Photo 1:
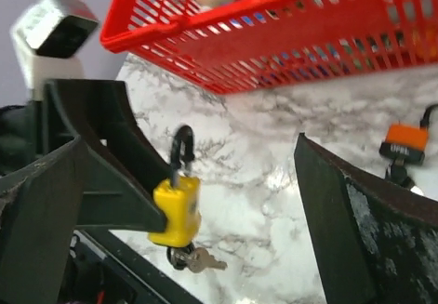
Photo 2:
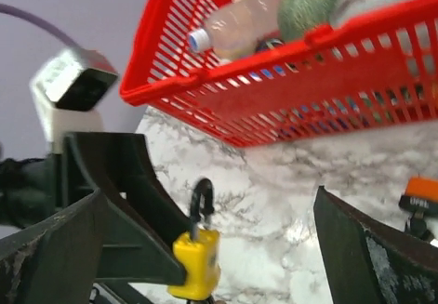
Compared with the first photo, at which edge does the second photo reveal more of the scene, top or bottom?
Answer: top
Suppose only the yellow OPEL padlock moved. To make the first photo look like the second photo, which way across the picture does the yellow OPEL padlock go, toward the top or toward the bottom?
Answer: toward the bottom
